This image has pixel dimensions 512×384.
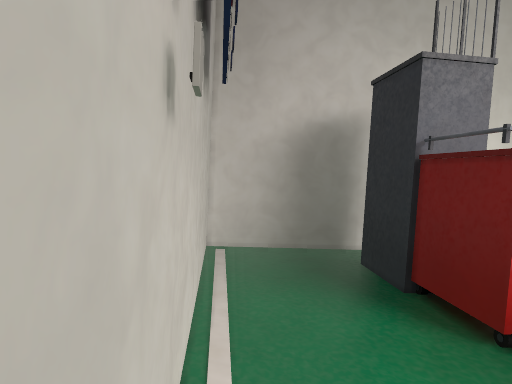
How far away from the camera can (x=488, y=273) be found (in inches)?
85.59

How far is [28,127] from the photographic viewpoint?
10.34 inches

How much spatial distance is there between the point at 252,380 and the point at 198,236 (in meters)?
1.219

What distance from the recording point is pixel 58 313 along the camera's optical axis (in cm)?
32.7

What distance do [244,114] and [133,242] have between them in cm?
398.4

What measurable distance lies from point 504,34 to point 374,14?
1.947 metres

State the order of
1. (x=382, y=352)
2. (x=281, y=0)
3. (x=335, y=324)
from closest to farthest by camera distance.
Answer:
(x=382, y=352) < (x=335, y=324) < (x=281, y=0)

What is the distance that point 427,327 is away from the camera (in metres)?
2.356

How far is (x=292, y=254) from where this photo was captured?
4262 millimetres

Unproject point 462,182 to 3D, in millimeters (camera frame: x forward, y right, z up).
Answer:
(2443, 1517, 70)

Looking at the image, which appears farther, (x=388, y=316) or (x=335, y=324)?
(x=388, y=316)

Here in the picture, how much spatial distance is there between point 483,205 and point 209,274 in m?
2.366

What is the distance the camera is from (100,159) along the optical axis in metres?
0.422

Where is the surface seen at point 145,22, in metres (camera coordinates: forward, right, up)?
(0.624, -0.207, 0.318)

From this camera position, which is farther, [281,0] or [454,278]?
[281,0]

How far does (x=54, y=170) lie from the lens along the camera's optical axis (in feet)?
1.006

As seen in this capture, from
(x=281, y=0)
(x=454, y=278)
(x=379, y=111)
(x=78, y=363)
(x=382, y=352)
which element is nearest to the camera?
(x=78, y=363)

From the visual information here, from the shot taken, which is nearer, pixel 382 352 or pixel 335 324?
pixel 382 352

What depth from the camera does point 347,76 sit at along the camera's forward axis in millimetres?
4539

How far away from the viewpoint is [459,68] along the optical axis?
9.652 feet

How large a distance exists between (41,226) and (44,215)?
0.033 feet

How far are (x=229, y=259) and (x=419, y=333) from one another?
7.081 ft

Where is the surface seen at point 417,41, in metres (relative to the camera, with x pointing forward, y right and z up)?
(4.608, 2.238, 2.086)
